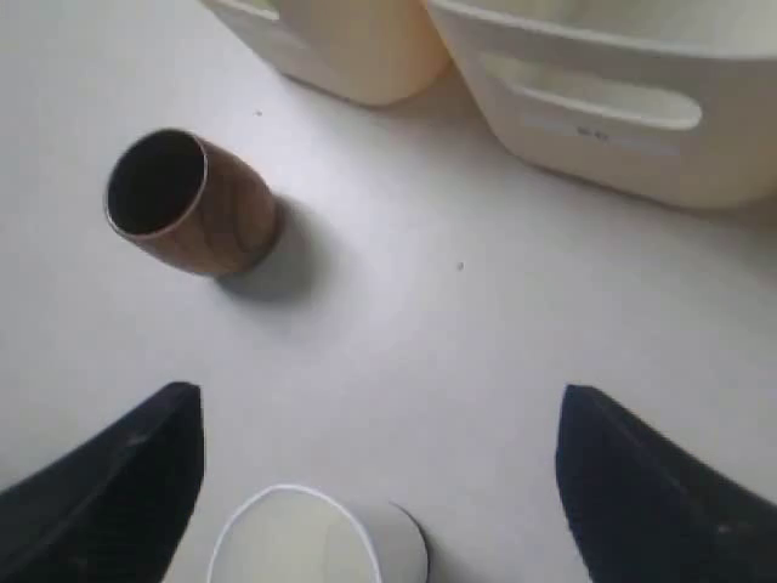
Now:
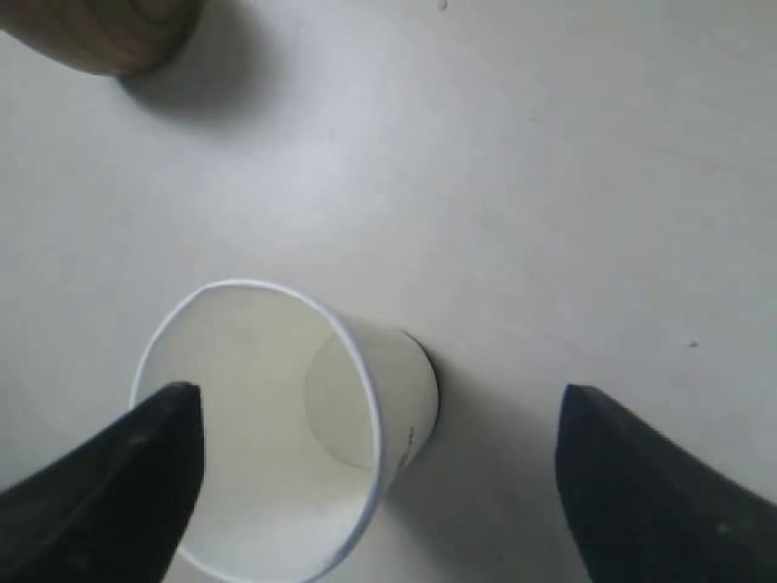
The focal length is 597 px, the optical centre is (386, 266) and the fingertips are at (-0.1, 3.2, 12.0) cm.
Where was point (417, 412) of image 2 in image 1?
[412, 580]
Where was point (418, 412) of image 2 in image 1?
[413, 580]
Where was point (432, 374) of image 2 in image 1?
[423, 548]
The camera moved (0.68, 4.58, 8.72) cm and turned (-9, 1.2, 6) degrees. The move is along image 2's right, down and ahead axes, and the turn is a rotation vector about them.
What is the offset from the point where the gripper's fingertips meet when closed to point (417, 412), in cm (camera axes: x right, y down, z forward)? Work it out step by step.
In image 1: (412, 580)
Lens distortion: small
Corrected for the turn = (412, 580) rotated by (9, -1.2, -6) degrees = (424, 465)
Parallax in y = 465 - 412 = 53 px
Pixels from centre = 465 - 266 = 199 px
Depth = (focal length × move down - pixels from centre × move ahead) / parallax = (597 × 4.58 - 199 × 8.72) / 53 = (2734.26 - 1735.28) / 53 = 998.98 / 53 = 18.8 cm
Right of the camera = (x - centre x) × depth / focal length = (417 - 386) × 18.8 / 597 = 1.0 cm
Down from the camera = (y - centre y) × depth / focal length = (412 - 266) × 18.8 / 597 = 4.6 cm
Offset = (right, down, depth) - fingertips = (1.0, 4.6, 18.8) - (-0.1, 3.2, 12.0) = (1.1, 1.4, 6.8) cm
Between the fingers? no
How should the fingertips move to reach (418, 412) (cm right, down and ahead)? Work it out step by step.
In image 1: (413, 580)
Lens distortion: small
Corrected for the turn = (413, 580) rotated by (9, -1.2, -6) degrees = (425, 465)
Parallax in y = 465 - 412 = 53 px
Pixels from centre = 465 - 266 = 199 px
Depth = (focal length × move down - pixels from centre × move ahead) / parallax = (597 × 4.58 - 199 × 8.72) / 53 = (2734.26 - 1735.28) / 53 = 998.98 / 53 = 18.8 cm
Right of the camera = (x - centre x) × depth / focal length = (418 - 386) × 18.8 / 597 = 1.0 cm
Down from the camera = (y - centre y) × depth / focal length = (412 - 266) × 18.8 / 597 = 4.6 cm
Offset = (right, down, depth) - fingertips = (1.0, 4.6, 18.8) - (-0.1, 3.2, 12.0) = (1.1, 1.4, 6.8) cm
Between the fingers? no
